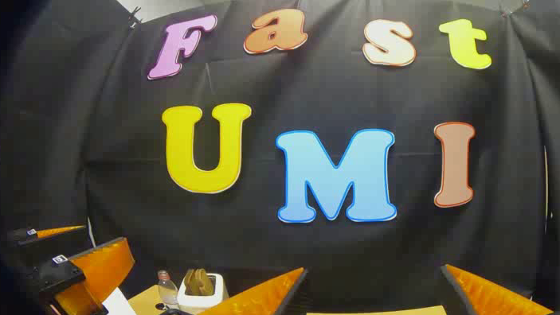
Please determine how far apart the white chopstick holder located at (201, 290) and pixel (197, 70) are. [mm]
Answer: Straight-line distance, the white chopstick holder located at (201, 290) to pixel (197, 70): 812 mm.
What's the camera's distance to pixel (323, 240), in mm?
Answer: Pixel (323, 240) sits 734 mm from the camera.
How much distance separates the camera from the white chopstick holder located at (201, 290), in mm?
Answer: The white chopstick holder located at (201, 290) sits 568 mm from the camera.
